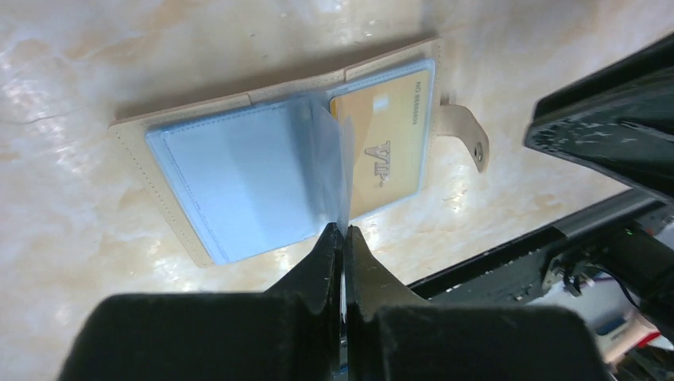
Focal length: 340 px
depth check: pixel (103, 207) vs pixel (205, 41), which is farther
The more distant is pixel (103, 207).
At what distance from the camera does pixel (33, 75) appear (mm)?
Somewhere near 125 millimetres.
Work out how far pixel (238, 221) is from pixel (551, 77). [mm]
It comes to 216 millimetres.
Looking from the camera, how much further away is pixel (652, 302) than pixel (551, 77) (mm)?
Estimated 123 millimetres.
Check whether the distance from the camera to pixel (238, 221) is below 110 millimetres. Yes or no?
No
